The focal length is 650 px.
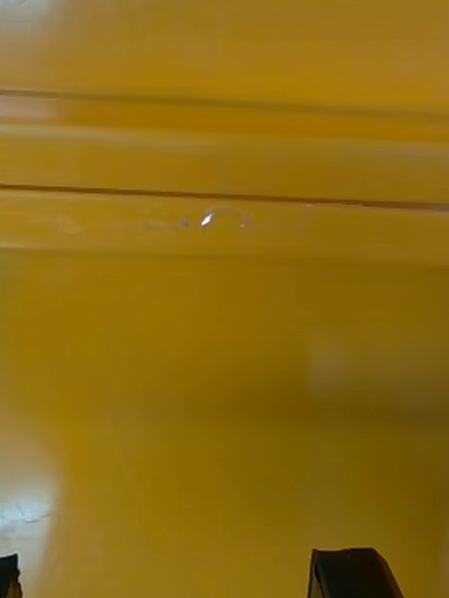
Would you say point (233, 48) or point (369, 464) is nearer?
point (233, 48)

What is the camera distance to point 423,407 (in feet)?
0.853

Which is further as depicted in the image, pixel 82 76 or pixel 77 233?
pixel 82 76

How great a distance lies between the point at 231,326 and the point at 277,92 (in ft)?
0.276

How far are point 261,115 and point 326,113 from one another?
22mm

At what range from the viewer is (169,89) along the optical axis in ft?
0.681

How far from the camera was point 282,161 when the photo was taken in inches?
6.16

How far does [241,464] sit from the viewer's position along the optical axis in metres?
0.259

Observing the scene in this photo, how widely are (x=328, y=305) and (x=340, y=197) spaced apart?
0.084 metres

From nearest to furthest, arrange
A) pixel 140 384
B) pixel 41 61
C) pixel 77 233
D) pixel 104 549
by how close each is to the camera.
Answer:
pixel 77 233
pixel 41 61
pixel 140 384
pixel 104 549

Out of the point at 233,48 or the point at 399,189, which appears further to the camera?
the point at 233,48

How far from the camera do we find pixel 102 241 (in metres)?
0.157

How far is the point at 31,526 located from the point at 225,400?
0.094 m

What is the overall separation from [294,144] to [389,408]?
0.453 ft

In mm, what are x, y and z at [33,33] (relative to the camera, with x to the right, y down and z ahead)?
(-61, -84, 197)

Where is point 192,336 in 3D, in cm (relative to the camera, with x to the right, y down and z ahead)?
(-1.2, 1.4, 23.8)

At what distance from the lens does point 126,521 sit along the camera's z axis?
0.261 meters

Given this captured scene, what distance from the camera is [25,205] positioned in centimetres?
15.2

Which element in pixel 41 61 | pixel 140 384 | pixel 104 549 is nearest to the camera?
pixel 41 61

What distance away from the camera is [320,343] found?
0.245 metres

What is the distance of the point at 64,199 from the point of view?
15.3cm

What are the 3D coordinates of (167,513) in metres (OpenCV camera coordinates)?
(-0.023, 0.086, 0.262)

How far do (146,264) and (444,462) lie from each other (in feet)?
0.481
